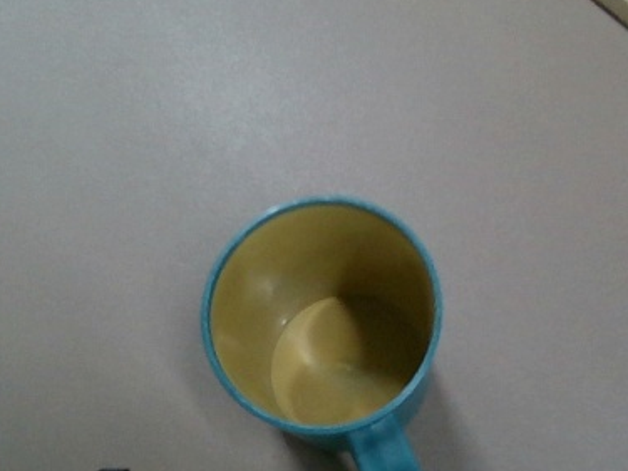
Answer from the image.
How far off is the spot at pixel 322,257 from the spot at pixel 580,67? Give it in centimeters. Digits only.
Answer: 19.4
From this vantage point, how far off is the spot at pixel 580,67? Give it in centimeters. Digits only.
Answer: 35.4
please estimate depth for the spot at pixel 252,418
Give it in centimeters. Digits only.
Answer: 30.1
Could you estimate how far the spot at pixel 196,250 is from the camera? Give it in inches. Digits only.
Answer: 13.4
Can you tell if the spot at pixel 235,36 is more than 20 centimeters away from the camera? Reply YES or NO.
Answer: YES.
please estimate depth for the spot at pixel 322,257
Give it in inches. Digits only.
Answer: 10.8
